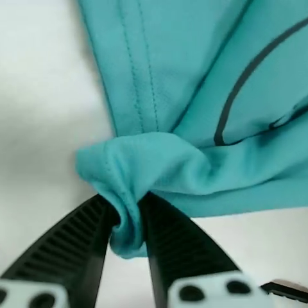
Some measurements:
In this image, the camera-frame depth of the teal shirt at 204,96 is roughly 12.4 cm.
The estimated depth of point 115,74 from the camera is 11.5 cm.
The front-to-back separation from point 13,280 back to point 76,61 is 3.7 cm.
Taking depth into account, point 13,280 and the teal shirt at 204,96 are 9.5 cm apart.
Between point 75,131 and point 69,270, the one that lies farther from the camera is point 75,131.
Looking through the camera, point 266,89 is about 12.2 cm away.
